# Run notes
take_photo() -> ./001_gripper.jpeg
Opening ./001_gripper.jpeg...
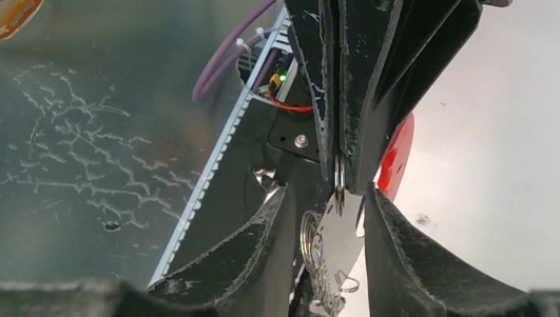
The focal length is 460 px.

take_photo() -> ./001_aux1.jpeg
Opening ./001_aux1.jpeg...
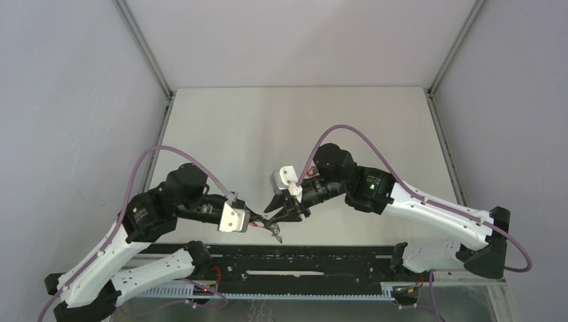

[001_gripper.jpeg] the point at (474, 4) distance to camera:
6 inches
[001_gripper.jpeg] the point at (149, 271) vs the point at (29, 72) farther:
the point at (29, 72)
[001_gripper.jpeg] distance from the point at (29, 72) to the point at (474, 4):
20 inches
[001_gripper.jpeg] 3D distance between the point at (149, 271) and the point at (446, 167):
12 inches
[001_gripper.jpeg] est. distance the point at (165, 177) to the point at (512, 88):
16 inches
